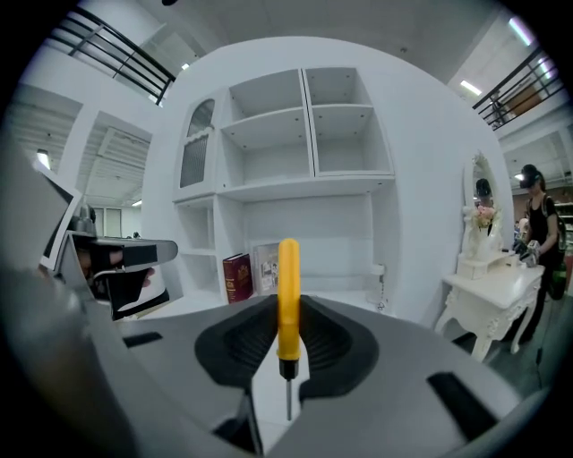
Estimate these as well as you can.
How far away does the screwdriver at 287,278 sit from the point where this was shot? Answer in cm. Answer in a sentence. It's about 10.8 centimeters away.
From the camera's point of view, which is nearer: the spot at pixel 410,279 or the spot at pixel 169,198? Answer in a sentence. Pretty sure it's the spot at pixel 410,279.
I want to know how far the spot at pixel 260,151 is from the camera. Answer in cm. Tell me briefly. About 73.1 centimeters.
In this picture, how far from the camera is the spot at pixel 354,275? Answer in cm. Answer in a sentence. That's 65.6 centimeters.
Give the depth of the spot at pixel 262,228 relative to the camera. Answer in cm. Tell me briefly. Roughly 75.4 centimeters from the viewpoint.
How far away from the viewer does the spot at pixel 182,286 sit? Answer in cm. Answer in a sentence. Its depth is about 58.1 centimeters.
